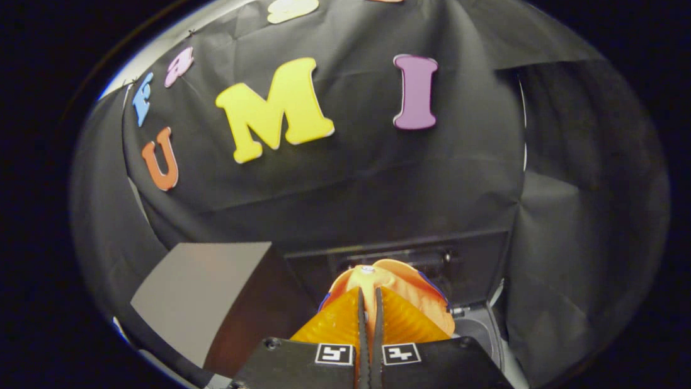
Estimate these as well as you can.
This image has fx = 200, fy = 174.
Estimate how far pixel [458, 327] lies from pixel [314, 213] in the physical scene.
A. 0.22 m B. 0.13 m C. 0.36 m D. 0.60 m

D.

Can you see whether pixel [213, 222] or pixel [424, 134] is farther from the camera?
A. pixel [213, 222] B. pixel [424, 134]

A.

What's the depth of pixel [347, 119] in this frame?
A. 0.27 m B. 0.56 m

B.

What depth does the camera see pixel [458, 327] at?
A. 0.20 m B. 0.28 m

B.

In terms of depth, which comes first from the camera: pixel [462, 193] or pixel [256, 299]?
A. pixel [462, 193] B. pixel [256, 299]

B.

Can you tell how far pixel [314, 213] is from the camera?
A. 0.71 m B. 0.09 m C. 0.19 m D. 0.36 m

A.

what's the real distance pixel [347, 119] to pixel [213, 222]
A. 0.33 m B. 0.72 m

B.

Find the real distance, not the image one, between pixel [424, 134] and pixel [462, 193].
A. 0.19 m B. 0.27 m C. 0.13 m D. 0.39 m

B.

